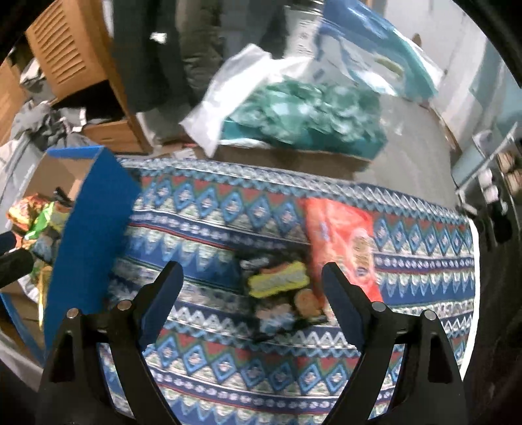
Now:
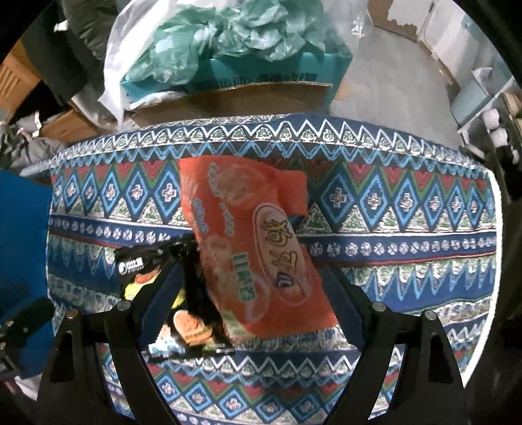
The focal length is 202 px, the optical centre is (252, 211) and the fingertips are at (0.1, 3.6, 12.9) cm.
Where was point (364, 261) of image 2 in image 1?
[393, 269]
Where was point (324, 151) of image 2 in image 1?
[376, 206]
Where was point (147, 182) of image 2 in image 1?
[270, 207]
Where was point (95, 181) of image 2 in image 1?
[215, 195]
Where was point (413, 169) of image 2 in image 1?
[419, 219]
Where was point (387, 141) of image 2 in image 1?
[407, 202]
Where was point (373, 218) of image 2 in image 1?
[398, 245]
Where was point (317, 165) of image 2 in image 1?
[373, 213]
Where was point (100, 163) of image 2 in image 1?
[223, 183]
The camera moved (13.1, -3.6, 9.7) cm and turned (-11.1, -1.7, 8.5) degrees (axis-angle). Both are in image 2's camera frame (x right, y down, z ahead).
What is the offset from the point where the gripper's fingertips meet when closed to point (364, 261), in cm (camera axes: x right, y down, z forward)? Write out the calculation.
In image 1: (393, 269)
Lens distortion: too large to triangulate
Depth by eye ≈ 14.0 cm
Right of the camera ≈ 9.0 cm
Down from the camera ≈ 3.9 cm
From the fingertips = (right, down, depth) - fingertips = (9.0, 3.9, 14.0) - (0.1, 3.6, 12.9) = (8.9, 0.3, 1.1) cm
Would the fingertips close on that exact spot? no
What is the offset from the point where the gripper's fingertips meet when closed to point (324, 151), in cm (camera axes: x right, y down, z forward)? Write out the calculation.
In image 1: (376, 206)
Lens distortion: too large to triangulate
Depth by eye ≈ 14.9 cm
Right of the camera ≈ 5.7 cm
Down from the camera ≈ -4.8 cm
From the fingertips = (right, down, depth) - fingertips = (5.7, -4.8, 14.9) - (0.1, 3.6, 12.9) = (5.6, -8.4, 2.0) cm
Would the fingertips close on that exact spot? no
